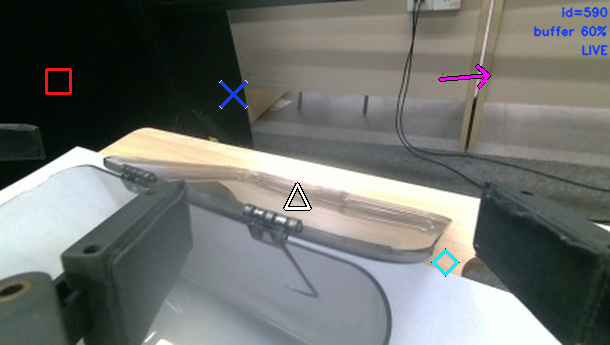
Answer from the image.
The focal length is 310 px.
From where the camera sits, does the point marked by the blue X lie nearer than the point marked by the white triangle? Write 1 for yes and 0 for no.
0

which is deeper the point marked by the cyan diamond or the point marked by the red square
the point marked by the red square

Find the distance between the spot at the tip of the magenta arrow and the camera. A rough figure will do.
113 cm

